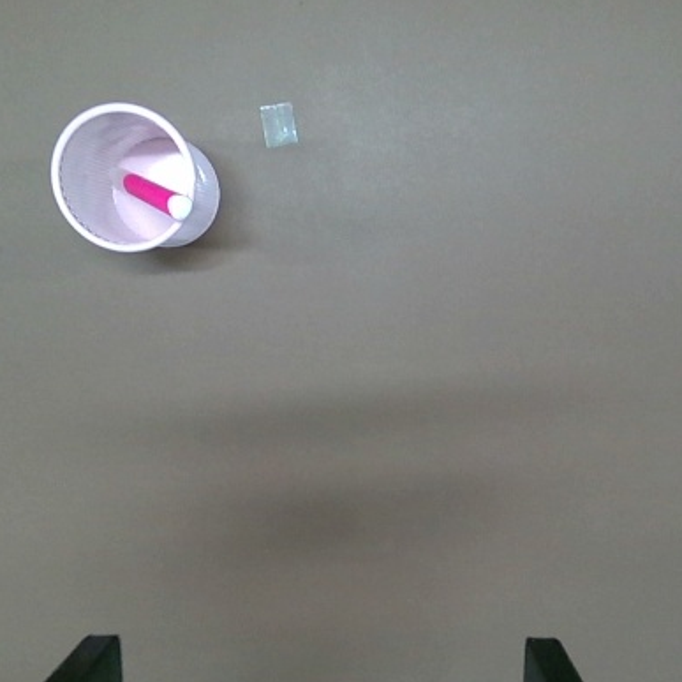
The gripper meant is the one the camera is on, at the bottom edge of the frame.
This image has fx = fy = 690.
From the hand camera, give the pink marker's vertical offset from the gripper centerline.
Answer:
From the hand camera's perspective, the pink marker is offset from the gripper centerline by 6.7 inches up.
What's the camera depth reading for the pink marker?
Answer:
The distance from the camera to the pink marker comes out to 18.5 inches.
Need to know: does aligning with the pink marker require a leftward move of the jaws?
Answer:
yes
